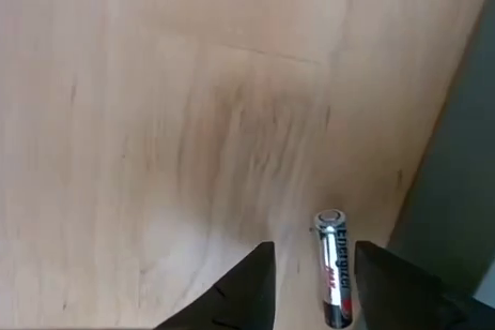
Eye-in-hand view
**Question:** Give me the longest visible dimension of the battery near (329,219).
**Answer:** 0.040 m.

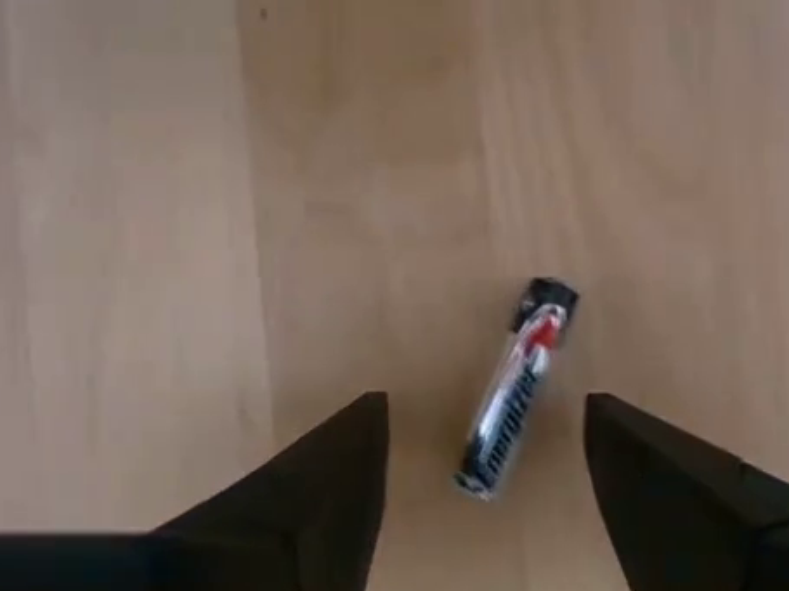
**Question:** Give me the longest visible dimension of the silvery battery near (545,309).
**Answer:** 0.045 m.

